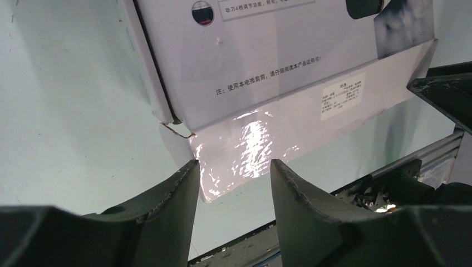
(1) Lateral offset, tool tip to the box at (x=262, y=50)?
Solution: Right 17 mm
(2) Along the approach axis only, how far from the fingertips to the box at (x=262, y=50)?
Solution: 55 mm
